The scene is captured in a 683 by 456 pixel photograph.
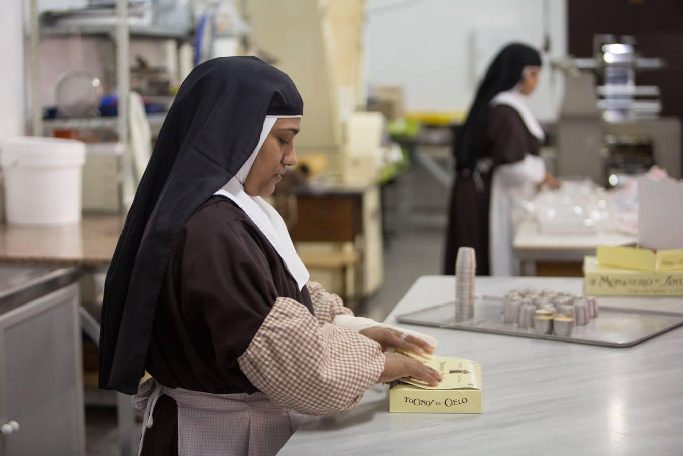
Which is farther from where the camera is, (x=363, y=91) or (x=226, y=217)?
(x=363, y=91)

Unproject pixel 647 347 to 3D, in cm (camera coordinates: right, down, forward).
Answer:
(67, 26, 175)

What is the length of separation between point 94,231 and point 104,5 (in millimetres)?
1159

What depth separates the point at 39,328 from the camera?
245cm

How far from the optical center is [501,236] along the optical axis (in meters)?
4.45

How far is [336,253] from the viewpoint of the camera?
17.8 feet

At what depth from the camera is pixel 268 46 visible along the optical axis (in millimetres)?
5539

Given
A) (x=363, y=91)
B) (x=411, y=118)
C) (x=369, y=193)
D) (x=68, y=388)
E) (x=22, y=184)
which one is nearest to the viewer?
(x=68, y=388)

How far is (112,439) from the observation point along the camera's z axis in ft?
10.7

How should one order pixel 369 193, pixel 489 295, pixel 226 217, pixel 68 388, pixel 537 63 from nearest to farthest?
pixel 226 217 → pixel 489 295 → pixel 68 388 → pixel 537 63 → pixel 369 193

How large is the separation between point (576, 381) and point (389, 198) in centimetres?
860

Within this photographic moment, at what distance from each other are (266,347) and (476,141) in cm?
342

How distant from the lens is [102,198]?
367cm

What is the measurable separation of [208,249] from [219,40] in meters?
3.80

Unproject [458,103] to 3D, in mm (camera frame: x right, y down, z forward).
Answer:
(1565, -1670, 10734)

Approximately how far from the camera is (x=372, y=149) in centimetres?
582

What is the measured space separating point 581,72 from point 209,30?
2.71 meters

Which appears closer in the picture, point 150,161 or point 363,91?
point 150,161

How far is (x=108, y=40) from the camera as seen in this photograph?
414 centimetres

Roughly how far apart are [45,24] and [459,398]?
311cm

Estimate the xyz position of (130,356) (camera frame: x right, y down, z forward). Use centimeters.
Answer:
(-36, 22, 136)

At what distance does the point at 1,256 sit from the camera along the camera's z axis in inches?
104

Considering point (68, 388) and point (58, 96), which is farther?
point (58, 96)
